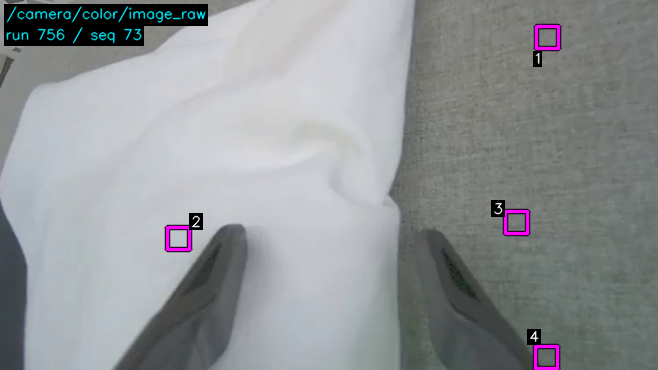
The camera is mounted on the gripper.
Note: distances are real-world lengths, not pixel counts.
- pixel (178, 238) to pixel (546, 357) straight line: 10.8 cm
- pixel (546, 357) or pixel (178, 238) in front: Pixel (546, 357)
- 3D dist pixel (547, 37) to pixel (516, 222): 5.4 cm
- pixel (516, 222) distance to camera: 11.3 cm
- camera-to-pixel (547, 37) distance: 12.3 cm
